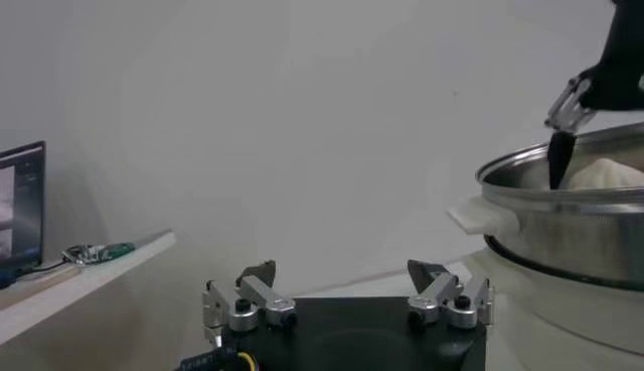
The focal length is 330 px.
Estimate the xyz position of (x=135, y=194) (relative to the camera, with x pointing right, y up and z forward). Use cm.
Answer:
(-42.2, -1.2, 73.1)

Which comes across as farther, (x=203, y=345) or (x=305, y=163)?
(x=203, y=345)

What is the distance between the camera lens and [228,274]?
0.734m

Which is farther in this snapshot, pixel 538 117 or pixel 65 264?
pixel 538 117

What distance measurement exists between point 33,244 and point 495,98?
3.033 feet

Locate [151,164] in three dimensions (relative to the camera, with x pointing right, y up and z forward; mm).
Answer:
(-378, 52, 715)

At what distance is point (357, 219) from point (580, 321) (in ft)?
1.427

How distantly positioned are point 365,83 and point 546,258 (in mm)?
454

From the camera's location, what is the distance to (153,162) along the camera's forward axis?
0.714 meters

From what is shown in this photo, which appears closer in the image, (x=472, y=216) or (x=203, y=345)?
(x=472, y=216)

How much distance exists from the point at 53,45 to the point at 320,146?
61.5cm

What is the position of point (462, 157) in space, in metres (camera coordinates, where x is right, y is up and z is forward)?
(0.263, 0.059, 0.632)

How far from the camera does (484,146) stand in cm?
62.4

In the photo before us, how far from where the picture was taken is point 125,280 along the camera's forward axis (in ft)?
2.522

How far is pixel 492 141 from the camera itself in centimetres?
62.0

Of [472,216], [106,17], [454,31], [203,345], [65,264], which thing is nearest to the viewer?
[472,216]

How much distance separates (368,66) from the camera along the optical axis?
24.70 inches

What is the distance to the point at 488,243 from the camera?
359 millimetres

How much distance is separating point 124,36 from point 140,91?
0.113 metres

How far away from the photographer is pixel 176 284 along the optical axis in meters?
0.754

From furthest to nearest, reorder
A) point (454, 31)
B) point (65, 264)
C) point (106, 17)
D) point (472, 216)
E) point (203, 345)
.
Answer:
point (203, 345)
point (106, 17)
point (454, 31)
point (65, 264)
point (472, 216)

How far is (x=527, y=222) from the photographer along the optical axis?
28.3cm

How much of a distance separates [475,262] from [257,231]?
46.8cm
